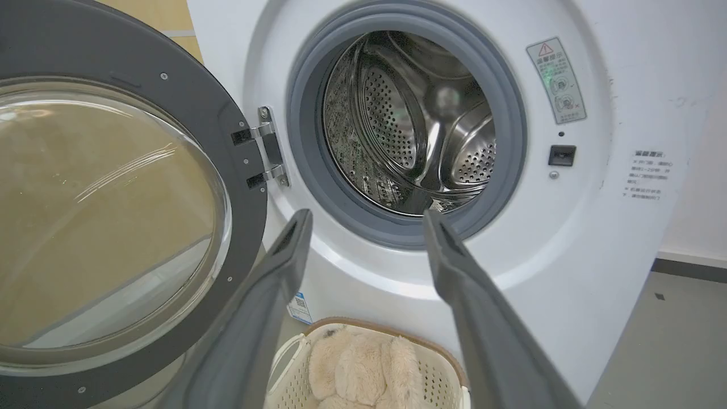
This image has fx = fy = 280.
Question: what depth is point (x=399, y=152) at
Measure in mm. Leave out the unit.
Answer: 763

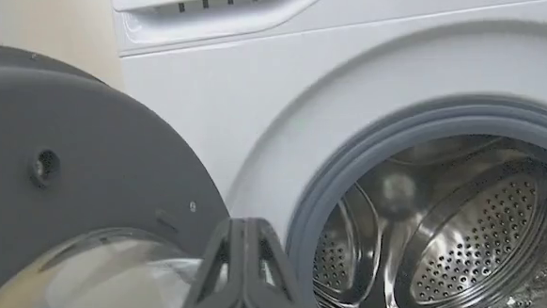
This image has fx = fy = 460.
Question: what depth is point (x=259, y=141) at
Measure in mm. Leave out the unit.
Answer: 424

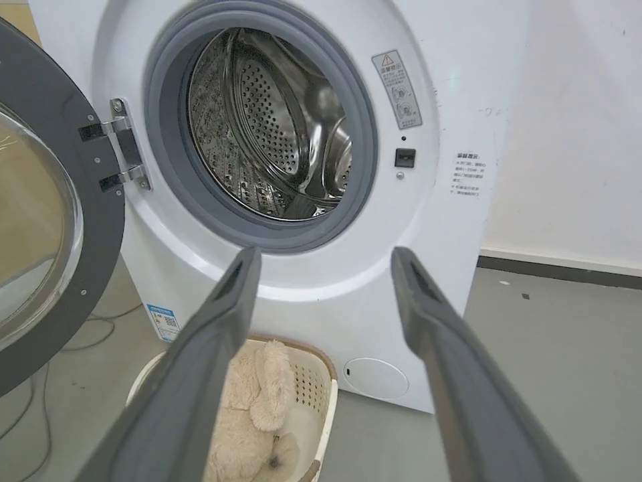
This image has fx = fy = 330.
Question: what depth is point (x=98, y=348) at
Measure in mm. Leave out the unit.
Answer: 779

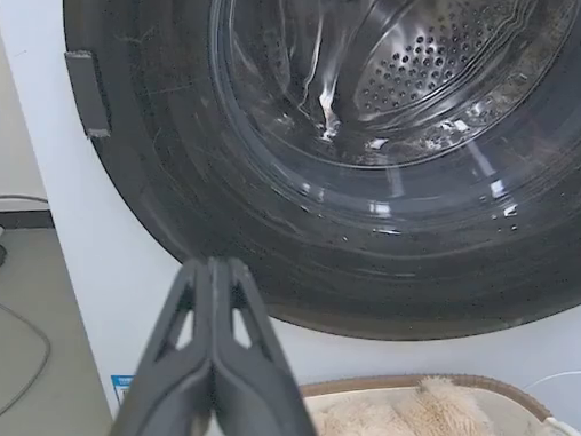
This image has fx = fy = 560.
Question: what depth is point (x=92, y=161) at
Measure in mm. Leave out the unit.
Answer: 445

